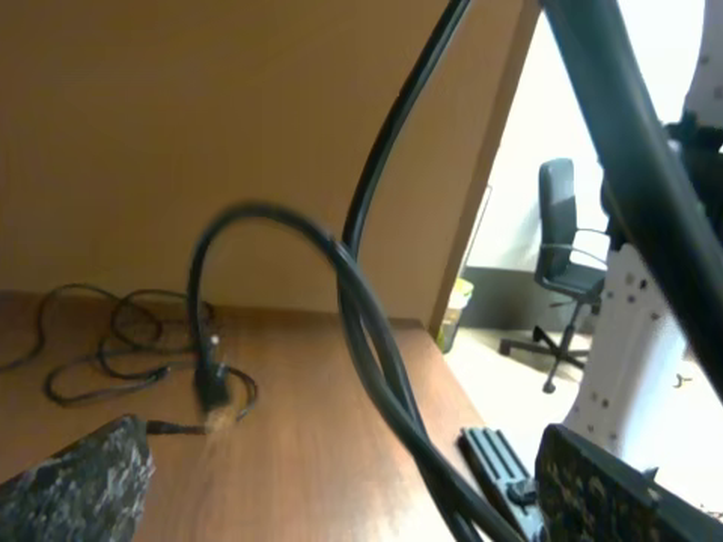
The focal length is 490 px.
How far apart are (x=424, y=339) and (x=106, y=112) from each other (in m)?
0.656

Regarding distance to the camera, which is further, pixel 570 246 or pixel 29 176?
pixel 570 246

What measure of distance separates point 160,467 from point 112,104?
56.1 cm

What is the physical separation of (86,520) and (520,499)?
0.558 m

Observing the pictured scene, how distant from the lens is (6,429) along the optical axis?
502mm

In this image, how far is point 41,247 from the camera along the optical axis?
82.6 centimetres

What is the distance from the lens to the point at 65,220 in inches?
32.09

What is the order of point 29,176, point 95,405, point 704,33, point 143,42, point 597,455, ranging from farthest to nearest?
point 29,176 > point 143,42 > point 95,405 > point 704,33 > point 597,455

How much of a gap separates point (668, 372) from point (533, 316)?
2844 millimetres

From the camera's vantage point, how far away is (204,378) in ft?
2.124

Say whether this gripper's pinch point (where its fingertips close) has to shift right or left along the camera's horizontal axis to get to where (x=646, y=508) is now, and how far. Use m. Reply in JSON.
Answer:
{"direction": "right", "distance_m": 0.041}

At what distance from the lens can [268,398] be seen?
25.50 inches

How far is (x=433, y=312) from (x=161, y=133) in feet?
1.987

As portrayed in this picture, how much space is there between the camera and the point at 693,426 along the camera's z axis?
1953 mm

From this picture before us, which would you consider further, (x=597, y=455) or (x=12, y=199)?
(x=12, y=199)

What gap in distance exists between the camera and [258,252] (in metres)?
0.892

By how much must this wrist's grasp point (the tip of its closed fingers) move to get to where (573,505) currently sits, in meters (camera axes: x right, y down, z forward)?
(0.040, 0.007, -0.010)

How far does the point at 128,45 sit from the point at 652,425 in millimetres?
817

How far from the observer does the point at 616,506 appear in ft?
0.237

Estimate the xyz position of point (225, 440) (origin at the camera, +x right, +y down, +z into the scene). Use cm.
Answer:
(-15.8, 19.6, 56.0)

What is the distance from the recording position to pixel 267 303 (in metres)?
0.935

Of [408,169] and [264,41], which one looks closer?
[264,41]

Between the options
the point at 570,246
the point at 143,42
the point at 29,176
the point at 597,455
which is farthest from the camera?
the point at 570,246

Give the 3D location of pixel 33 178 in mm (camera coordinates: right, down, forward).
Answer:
(-534, -151, 780)

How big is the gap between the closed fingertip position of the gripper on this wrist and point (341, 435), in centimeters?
54.7

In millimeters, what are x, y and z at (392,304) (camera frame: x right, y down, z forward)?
(61, 68, 991)

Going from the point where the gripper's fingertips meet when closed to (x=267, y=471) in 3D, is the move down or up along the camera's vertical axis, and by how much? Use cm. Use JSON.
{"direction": "down", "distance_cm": 18.7}
